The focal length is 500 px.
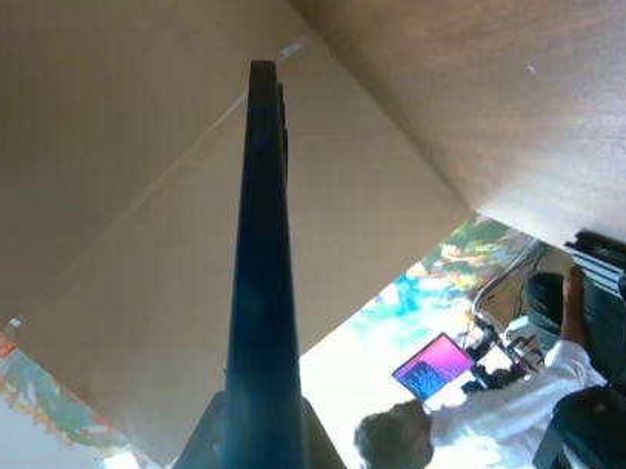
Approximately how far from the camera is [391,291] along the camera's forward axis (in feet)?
8.886

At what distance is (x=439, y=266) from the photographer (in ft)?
8.785

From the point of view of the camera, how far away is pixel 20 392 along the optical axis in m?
2.378

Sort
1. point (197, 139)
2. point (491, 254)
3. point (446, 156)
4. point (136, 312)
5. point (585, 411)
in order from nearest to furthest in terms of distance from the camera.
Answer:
point (585, 411), point (446, 156), point (197, 139), point (136, 312), point (491, 254)

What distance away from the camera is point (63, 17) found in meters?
0.715

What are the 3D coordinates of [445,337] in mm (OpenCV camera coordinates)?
(658, 518, 2566)

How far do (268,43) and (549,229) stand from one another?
46.6 centimetres

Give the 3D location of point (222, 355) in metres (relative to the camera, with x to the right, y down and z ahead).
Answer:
(-0.162, 0.216, 0.880)

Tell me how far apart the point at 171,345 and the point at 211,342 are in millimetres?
70

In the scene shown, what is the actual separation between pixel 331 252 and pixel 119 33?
483mm

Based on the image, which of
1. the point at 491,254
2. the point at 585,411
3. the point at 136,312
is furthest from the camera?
the point at 491,254

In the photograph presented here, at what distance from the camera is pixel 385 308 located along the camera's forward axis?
107.44 inches

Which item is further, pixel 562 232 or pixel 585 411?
pixel 562 232

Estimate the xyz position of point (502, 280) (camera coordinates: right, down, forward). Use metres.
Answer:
(0.947, 0.233, 2.595)

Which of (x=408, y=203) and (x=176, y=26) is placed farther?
(x=408, y=203)

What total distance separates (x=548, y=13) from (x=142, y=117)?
615 millimetres

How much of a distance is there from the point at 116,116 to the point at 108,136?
34 mm

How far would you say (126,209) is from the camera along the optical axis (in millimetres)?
790

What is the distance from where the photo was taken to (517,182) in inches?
22.01

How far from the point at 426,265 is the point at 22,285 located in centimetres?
215.9

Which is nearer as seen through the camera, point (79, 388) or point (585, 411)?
point (585, 411)

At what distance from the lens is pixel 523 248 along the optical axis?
265.9cm

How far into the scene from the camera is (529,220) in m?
0.633
